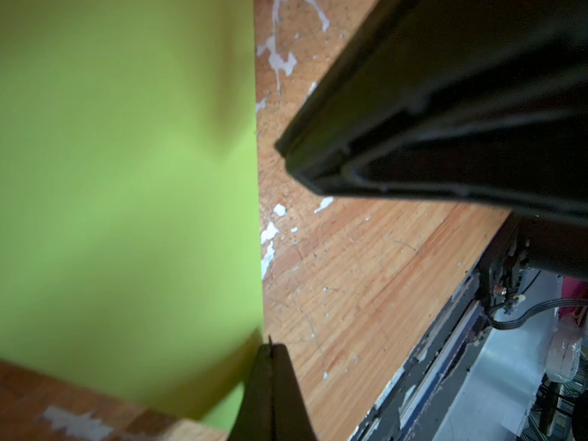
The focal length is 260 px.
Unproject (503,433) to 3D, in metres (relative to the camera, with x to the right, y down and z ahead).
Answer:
(0.347, 0.333, 0.472)

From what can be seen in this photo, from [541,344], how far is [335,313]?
0.663 m

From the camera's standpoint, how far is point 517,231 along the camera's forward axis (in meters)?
0.297

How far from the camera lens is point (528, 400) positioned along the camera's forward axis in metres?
0.582

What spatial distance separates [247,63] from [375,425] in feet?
0.717

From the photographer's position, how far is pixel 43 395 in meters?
0.063

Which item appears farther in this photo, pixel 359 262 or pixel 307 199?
pixel 359 262

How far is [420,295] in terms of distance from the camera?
19.3cm

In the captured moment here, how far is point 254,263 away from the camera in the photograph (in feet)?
0.310

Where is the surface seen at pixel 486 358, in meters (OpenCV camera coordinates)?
(0.222, 0.150, 0.325)

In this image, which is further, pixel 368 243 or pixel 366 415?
pixel 366 415

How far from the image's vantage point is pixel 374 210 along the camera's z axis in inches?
5.62

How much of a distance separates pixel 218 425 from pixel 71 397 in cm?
5.4

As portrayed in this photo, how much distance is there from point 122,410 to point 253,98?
104 millimetres

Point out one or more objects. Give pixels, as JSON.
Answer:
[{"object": "paper", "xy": [80, 188]}]

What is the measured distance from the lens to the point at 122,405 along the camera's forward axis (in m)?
0.075

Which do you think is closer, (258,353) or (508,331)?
(258,353)

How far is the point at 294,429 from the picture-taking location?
6.2 cm
